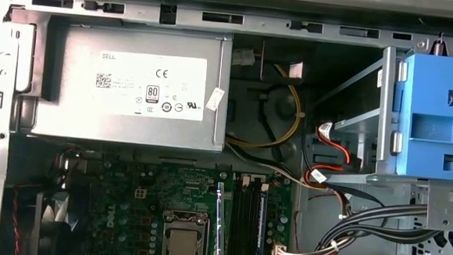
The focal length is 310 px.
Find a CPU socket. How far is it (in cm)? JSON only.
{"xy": [186, 229], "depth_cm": 34.3}
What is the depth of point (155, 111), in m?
0.210
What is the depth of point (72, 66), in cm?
20.9
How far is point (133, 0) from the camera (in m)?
0.200
